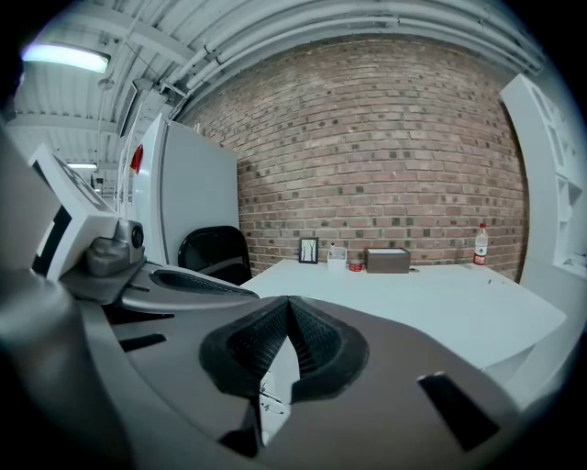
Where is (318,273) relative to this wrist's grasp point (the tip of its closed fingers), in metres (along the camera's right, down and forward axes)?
(0.132, 0.151, 0.529)

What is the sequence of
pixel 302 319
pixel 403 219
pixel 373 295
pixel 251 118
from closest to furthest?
pixel 302 319, pixel 373 295, pixel 403 219, pixel 251 118

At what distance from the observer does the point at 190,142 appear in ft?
1.75

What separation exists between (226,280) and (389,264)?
32.42 inches

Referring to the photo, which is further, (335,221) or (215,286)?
(335,221)

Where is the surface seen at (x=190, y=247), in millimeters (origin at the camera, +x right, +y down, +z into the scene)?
(-452, 76, 533)

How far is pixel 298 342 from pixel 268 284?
1.645 feet

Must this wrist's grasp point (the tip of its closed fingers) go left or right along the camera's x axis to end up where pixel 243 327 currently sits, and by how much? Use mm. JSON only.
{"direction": "left", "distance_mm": 17}

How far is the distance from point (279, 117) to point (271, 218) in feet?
2.27

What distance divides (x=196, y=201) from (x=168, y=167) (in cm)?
21.0

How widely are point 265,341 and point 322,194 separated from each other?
2.450ft

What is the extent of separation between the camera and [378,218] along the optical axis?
64.5 cm

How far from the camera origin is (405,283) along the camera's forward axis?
435 mm

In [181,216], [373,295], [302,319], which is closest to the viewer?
[302,319]

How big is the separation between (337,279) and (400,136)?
80.3cm

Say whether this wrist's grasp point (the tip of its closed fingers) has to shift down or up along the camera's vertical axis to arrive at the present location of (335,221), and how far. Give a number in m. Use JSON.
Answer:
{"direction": "up", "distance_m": 0.099}

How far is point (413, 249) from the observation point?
1.914ft

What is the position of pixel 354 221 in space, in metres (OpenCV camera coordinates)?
(0.327, -0.045, 0.695)

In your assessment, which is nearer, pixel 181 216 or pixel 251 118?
pixel 181 216

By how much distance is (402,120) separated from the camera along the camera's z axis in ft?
1.69

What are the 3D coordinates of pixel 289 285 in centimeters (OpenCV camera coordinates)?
(-1.2, 22.4, 54.3)

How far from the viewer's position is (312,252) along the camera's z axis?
0.77 m

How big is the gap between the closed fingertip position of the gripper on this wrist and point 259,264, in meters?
0.91

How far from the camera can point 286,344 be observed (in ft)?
0.84

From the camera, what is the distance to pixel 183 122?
4.167ft

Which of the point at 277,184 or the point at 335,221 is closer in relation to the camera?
the point at 335,221

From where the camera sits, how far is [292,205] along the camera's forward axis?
32.32 inches
